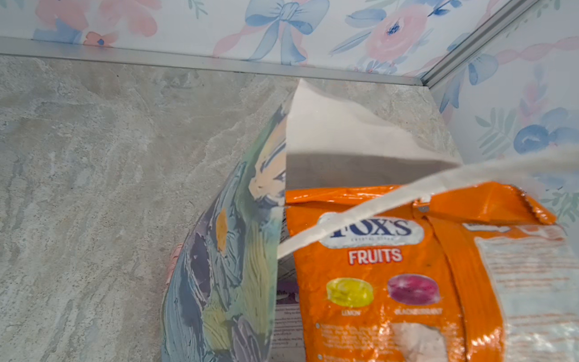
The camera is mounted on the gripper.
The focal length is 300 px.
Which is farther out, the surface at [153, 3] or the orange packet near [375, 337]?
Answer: That's the surface at [153, 3].
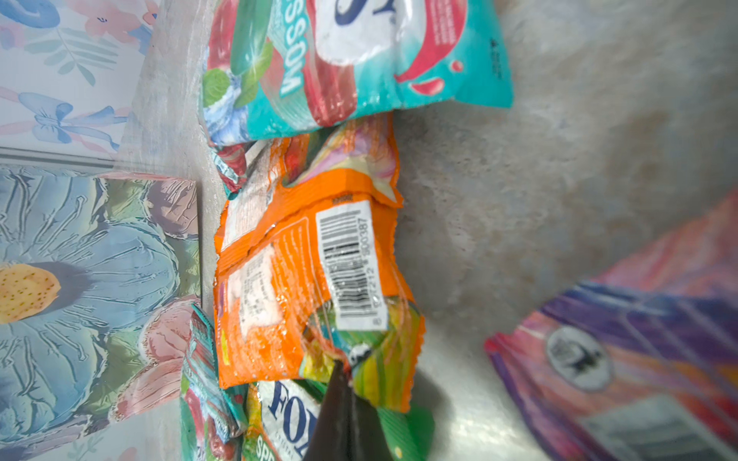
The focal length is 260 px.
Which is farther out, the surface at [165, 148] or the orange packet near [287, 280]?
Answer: That's the surface at [165, 148].
